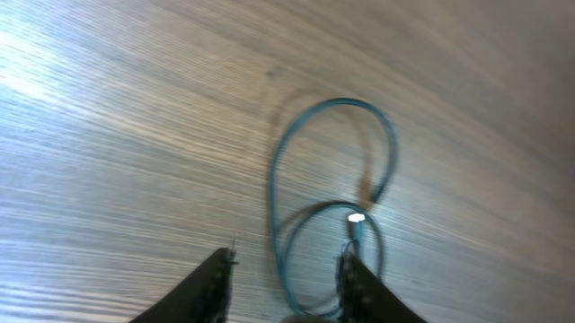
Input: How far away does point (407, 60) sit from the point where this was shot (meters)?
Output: ~0.313 meters
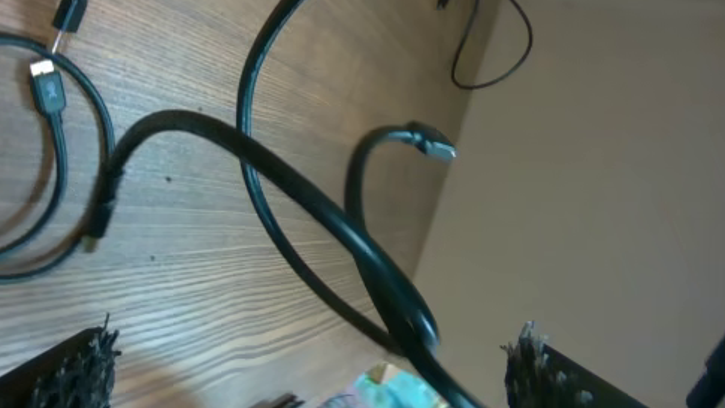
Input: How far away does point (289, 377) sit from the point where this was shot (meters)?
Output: ~0.622 meters
